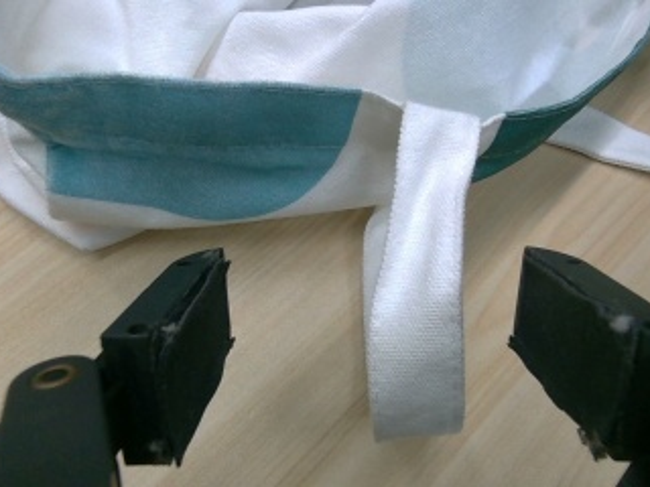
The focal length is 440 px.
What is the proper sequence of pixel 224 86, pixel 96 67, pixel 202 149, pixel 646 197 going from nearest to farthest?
pixel 224 86, pixel 202 149, pixel 96 67, pixel 646 197

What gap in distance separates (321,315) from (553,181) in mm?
119

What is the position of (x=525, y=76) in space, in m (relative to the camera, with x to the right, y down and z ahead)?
(0.083, -0.069, 0.179)

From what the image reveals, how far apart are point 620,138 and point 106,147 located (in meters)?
0.21

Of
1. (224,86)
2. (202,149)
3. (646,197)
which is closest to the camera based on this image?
(224,86)

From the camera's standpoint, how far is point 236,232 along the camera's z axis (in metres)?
0.18

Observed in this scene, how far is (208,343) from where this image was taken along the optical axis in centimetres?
8.5

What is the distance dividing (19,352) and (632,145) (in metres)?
0.27

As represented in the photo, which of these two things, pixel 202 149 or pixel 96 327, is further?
pixel 96 327

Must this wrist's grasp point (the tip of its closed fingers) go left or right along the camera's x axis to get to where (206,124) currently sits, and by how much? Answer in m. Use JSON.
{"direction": "left", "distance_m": 0.046}

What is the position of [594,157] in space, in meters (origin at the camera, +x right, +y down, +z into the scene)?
(0.123, -0.039, 0.196)

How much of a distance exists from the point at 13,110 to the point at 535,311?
0.430ft

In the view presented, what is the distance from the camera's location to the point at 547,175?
193 millimetres

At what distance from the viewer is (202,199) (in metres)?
0.15

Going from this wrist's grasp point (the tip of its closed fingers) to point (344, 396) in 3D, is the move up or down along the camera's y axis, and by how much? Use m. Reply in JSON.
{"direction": "down", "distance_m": 0.046}

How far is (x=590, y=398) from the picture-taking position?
0.07 meters

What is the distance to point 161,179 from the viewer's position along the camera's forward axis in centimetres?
14.3

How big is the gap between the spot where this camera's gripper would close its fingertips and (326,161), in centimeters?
4.8

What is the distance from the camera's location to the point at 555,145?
7.85 inches

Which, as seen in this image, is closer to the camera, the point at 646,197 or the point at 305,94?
the point at 305,94

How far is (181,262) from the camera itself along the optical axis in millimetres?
92

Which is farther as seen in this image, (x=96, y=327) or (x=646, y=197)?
(x=646, y=197)

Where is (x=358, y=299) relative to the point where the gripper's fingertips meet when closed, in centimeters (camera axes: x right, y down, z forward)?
(0.0, 1.4, 5.5)

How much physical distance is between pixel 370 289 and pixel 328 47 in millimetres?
85

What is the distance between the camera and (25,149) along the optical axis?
0.450ft

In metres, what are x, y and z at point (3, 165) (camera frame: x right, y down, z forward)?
(-0.123, -0.030, 0.172)
